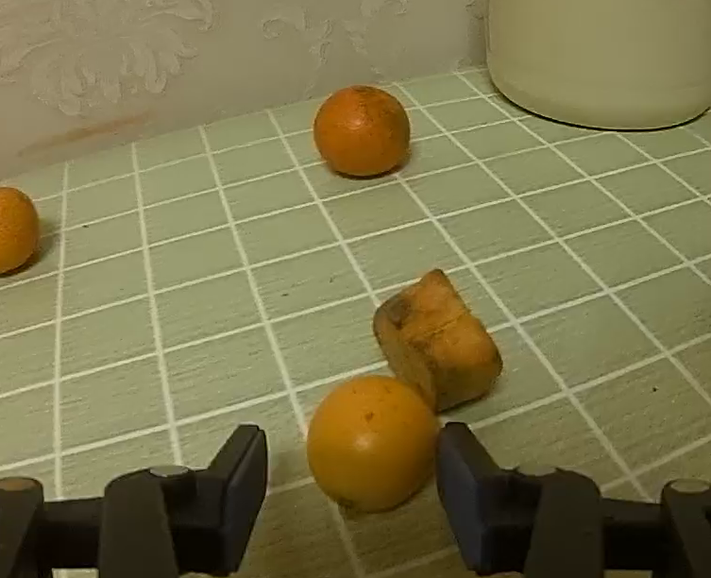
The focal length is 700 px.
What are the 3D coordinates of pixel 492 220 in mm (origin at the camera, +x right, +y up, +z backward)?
(55, 27, -276)

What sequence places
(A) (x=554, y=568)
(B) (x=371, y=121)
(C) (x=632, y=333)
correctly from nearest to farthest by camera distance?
(A) (x=554, y=568)
(C) (x=632, y=333)
(B) (x=371, y=121)

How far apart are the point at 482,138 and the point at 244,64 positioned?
0.485 feet

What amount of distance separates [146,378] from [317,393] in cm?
5.9

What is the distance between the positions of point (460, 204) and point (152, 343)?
13.5 cm

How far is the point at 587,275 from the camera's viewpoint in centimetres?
24.2

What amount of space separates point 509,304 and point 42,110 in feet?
0.930

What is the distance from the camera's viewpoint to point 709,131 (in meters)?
0.322

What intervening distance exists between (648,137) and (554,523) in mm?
284

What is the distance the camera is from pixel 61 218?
0.313 m

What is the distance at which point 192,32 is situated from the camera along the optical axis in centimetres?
36.7

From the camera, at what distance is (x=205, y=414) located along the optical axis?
209 mm

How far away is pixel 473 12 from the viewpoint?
0.408m

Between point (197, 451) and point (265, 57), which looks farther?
point (265, 57)

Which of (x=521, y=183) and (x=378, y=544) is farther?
(x=521, y=183)

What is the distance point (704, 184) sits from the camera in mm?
284

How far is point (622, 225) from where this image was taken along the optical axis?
26.5 centimetres

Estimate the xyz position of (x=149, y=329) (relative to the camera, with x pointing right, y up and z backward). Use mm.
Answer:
(-73, -14, -243)

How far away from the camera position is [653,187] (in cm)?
28.5

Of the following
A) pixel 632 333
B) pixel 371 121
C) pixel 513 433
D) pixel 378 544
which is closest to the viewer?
pixel 378 544

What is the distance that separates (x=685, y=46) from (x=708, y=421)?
199 mm

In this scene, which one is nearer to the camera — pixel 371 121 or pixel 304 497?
pixel 304 497

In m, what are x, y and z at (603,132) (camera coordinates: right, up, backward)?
(0.124, 0.077, -0.329)
